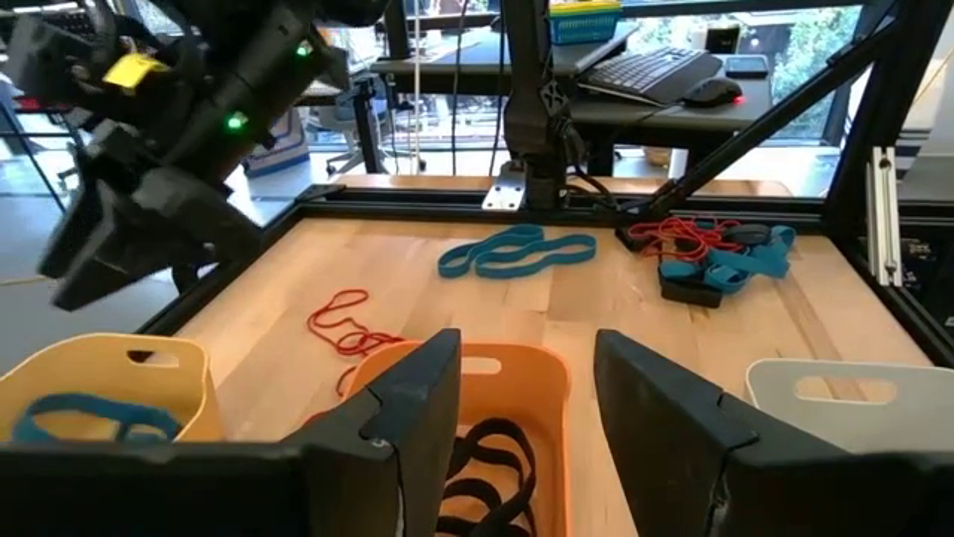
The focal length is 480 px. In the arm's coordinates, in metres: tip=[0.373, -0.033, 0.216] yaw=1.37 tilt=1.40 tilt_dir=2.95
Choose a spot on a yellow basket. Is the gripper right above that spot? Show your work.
Yellow basket: at (87, 366)
Spot straight below the gripper: below the picture
Error right in the picture ≈ -0.328 m
Error up in the picture ≈ 0.201 m
Picture right, in the arm's axes = (cos(yaw), sin(yaw)) = (cos(1.37), sin(1.37)) = (0.199, 0.980)
Picture up, in the arm's axes = (-sin(yaw), cos(yaw)) = (-0.980, 0.199)
Move = error right * picture right + error up * picture up = -0.328 * (0.199, 0.980) + 0.201 * (-0.980, 0.199) = (-0.262, -0.281) m
Goal = tip + move = (0.373, -0.033) + (-0.262, -0.281) = (0.111, -0.314) m
Distance to move = sqrt((-0.262)^2 + (-0.281)^2) = 0.384 m
Lined up (within 0.02 m)? 0.384 >= 0.02, so no
